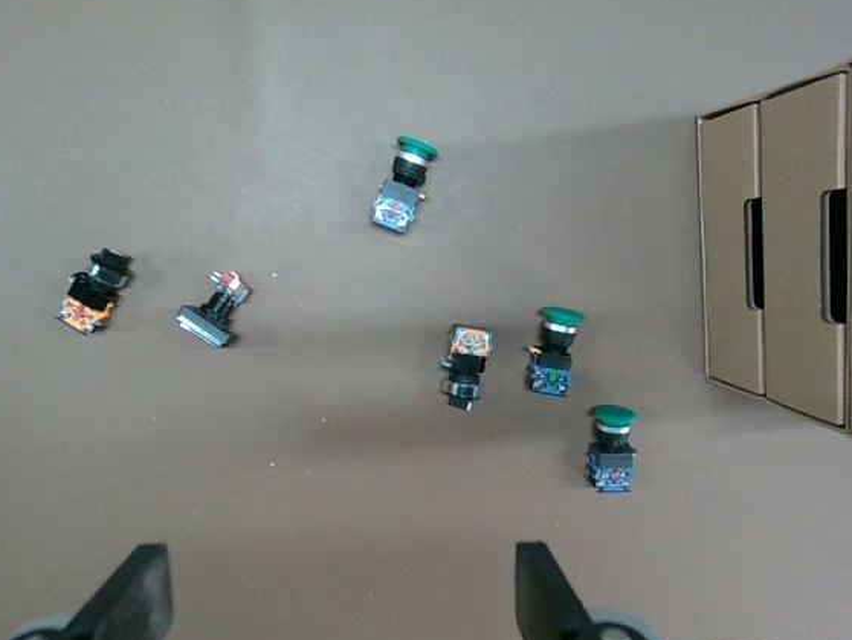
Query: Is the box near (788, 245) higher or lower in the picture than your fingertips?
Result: higher
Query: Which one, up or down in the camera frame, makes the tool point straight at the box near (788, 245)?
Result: up
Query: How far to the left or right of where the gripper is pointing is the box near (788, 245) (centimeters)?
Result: 31.4 right
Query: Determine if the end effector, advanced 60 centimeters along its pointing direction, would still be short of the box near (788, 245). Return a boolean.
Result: false
